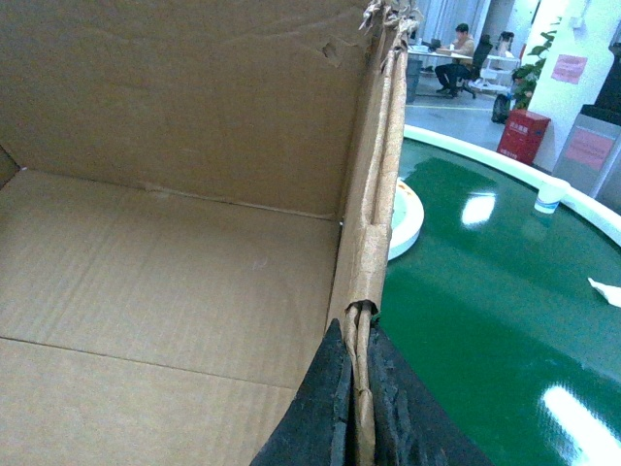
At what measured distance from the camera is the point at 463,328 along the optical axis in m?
0.627

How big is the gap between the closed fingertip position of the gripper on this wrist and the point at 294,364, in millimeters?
176

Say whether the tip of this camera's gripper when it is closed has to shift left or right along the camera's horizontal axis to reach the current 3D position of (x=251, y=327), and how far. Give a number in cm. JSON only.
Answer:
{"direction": "left", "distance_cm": 5.6}

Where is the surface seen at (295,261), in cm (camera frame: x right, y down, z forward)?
(-1.7, 1.7, 31.4)

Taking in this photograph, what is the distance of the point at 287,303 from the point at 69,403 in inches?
6.00

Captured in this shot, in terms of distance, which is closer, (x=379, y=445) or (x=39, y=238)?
(x=379, y=445)

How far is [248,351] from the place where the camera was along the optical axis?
269 mm

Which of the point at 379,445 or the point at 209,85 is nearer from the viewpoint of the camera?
the point at 379,445

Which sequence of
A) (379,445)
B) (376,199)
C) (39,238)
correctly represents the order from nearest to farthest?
(379,445) → (376,199) → (39,238)

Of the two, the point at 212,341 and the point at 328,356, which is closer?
the point at 328,356

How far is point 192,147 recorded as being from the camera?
0.297 meters

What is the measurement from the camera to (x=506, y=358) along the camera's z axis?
58.0 cm

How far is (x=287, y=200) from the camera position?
0.329 meters

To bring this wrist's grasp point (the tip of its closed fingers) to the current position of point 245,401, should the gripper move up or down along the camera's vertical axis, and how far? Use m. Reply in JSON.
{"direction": "down", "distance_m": 0.080}

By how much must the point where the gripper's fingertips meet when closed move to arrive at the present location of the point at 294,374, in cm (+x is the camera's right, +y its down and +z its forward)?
(-2.4, 6.7, 15.9)

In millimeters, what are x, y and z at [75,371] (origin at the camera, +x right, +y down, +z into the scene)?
(-159, 86, 254)

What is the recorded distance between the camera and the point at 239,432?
0.237 meters

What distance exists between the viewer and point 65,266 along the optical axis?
30.0cm

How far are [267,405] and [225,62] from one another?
216 mm

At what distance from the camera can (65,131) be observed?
0.998 ft

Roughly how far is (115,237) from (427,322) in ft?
1.584

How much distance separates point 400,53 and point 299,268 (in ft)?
0.609

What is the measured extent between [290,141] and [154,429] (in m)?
0.207

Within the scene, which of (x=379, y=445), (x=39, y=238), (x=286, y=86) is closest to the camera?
(x=379, y=445)

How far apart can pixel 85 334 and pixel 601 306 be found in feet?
2.707

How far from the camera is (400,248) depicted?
0.769 metres

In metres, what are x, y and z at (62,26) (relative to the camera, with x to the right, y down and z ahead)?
(-0.153, -0.129, 0.234)
